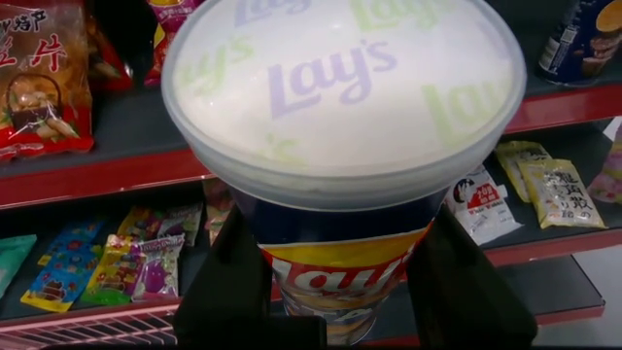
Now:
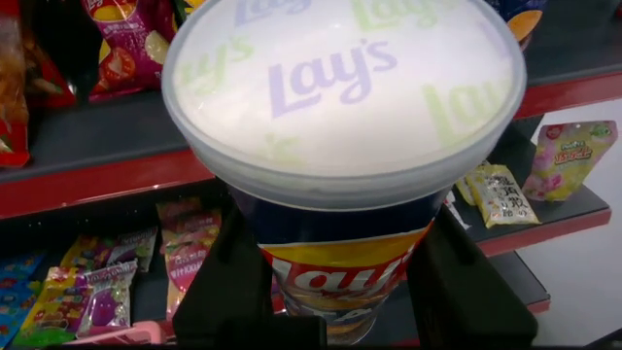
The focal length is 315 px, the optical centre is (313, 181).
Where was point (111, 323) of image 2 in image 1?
[161, 291]
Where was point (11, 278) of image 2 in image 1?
[77, 241]
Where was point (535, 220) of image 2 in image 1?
[600, 223]
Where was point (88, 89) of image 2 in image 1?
[144, 73]
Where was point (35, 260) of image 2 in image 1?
[96, 225]
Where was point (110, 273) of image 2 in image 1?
[160, 244]
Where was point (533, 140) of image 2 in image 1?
[609, 135]
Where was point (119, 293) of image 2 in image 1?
[167, 264]
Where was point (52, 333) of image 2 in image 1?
[112, 295]
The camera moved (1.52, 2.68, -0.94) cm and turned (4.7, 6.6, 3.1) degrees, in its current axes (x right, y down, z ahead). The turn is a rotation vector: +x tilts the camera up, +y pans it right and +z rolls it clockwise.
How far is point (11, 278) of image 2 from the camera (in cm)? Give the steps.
In image 1: (77, 241)
Lens distortion: small
With the camera's turn undone = (77, 241) rotated by (-4.7, -6.6, -3.1) degrees = (13, 291)
Shift in y = 291 − 278 = 13 px
Pixels from centre = 291 − 181 = 110 px
Depth = (focal length × move down − pixels from centre × move ahead) ÷ shift = (315 × 2.68 − 110 × (-0.94)) ÷ 13 = (844.2 − (-103.4)) ÷ 13 = 947.6 ÷ 13 = 72.9 cm
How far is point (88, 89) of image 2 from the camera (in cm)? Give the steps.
In image 1: (144, 73)
Lens distortion: small
With the camera's turn undone = (144, 73) rotated by (-4.7, -6.6, -3.1) degrees = (94, 105)
Shift in y = 105 − 89 = 16 px
Pixels from centre = 105 − 181 = -76 px
Depth = (focal length × move down − pixels from centre × move ahead) ÷ shift = (315 × 2.68 − (-76) × (-0.94)) ÷ 16 = (844.2 − 71.44) ÷ 16 = 772.76 ÷ 16 = 48.3 cm
